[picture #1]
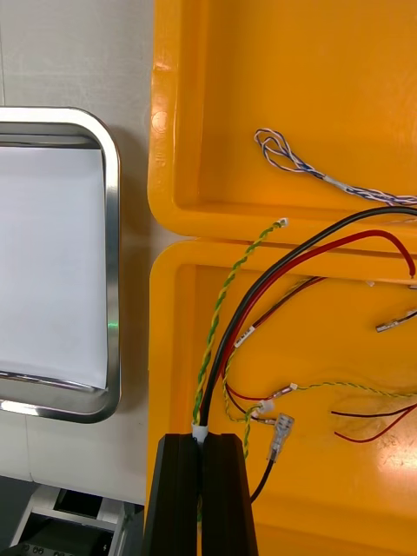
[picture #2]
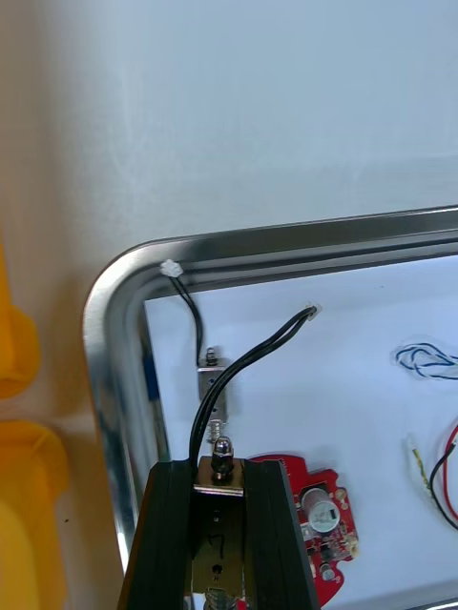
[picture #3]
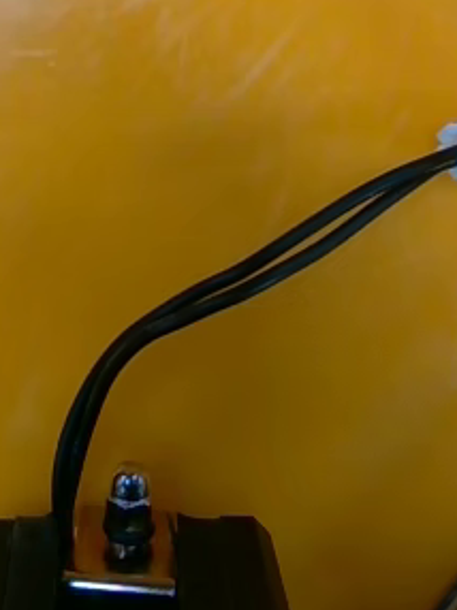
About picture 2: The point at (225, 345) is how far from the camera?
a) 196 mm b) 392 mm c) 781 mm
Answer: a
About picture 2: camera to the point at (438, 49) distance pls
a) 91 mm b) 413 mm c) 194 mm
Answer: c
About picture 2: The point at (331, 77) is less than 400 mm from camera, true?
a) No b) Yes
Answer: b
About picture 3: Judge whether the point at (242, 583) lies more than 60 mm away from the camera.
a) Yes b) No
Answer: a
